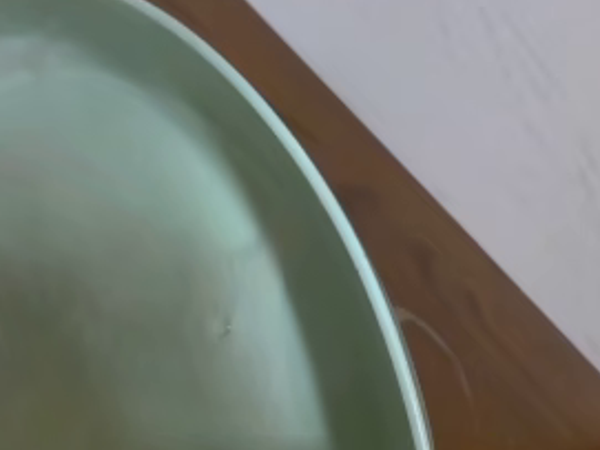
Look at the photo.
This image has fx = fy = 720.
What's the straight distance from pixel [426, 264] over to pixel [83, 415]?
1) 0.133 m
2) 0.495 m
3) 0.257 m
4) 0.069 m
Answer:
2
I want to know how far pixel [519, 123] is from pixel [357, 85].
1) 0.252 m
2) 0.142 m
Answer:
2
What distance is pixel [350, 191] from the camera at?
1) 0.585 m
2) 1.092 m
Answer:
1
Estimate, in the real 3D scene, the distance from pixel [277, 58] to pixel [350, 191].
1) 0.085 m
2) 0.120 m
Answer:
2
